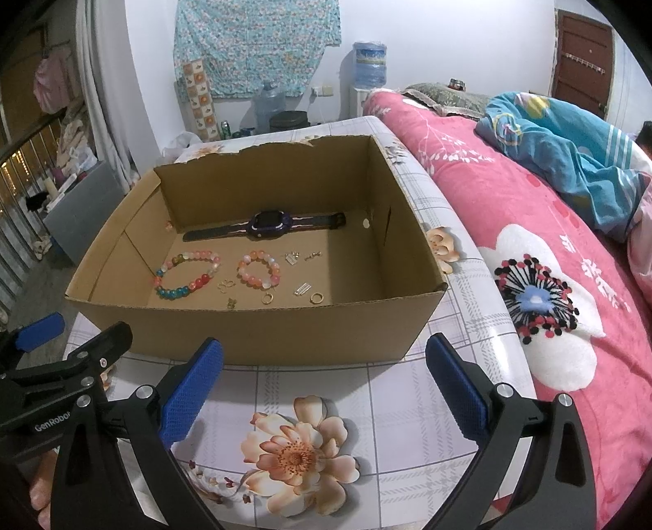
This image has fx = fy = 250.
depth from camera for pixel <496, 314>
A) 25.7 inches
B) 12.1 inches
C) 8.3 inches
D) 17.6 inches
C

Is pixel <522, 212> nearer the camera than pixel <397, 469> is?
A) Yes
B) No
B

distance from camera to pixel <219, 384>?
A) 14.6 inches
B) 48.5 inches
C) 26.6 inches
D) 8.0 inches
D

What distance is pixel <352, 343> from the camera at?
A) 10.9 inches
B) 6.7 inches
B

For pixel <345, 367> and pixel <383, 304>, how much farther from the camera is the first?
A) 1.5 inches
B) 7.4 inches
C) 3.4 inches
C

